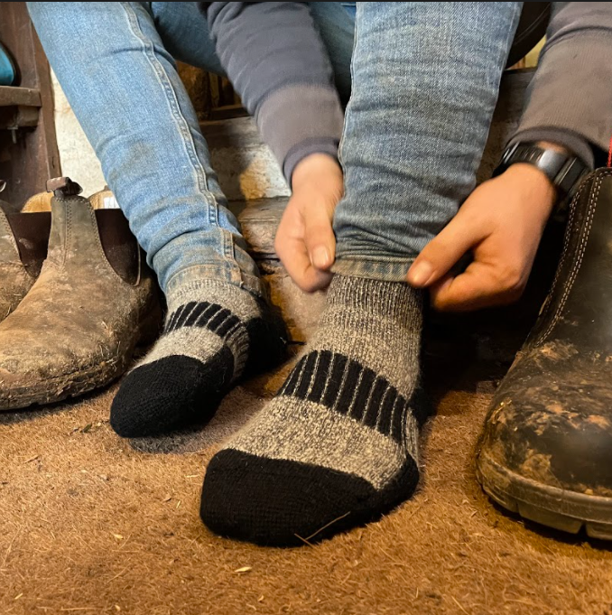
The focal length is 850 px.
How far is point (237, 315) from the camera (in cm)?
77.1
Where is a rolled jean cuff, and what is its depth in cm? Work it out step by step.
Location: (217, 274)
Endpoints: (172, 275), (263, 282)
Span in the image = √((263 - 172)² + (282 - 275)²) = 91 px
True span ≈ 8.7 cm
Distance = focal length · true span / span in the image = 850 · 8.7 / 91 = 81.3 cm
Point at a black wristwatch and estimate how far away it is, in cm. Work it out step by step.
Location: (548, 164)
Endpoints: (504, 152), (581, 178)
Span in the image = √((581 - 504)² + (178 - 152)²) = 81 px
True span ≈ 6.5 cm
Distance = focal length · true span / span in the image = 850 · 6.5 / 81 = 68.2 cm
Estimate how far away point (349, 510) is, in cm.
55.4
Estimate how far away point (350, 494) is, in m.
0.556
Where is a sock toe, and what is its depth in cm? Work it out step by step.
Location: (280, 499)
Endpoints: (202, 494), (374, 508)
Span in the image = √((374 - 202)² + (508 - 494)²) = 173 px
True span ≈ 11.3 cm
Distance = focal length · true span / span in the image = 850 · 11.3 / 173 = 55.5 cm
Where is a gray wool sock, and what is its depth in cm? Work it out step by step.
Location: (330, 427)
Endpoints: (255, 541), (417, 292)
Span in the image = √((417 - 255)² + (541 - 292)²) = 297 px
True span ≈ 21.0 cm
Distance = focal length · true span / span in the image = 850 · 21.0 / 297 = 60.1 cm
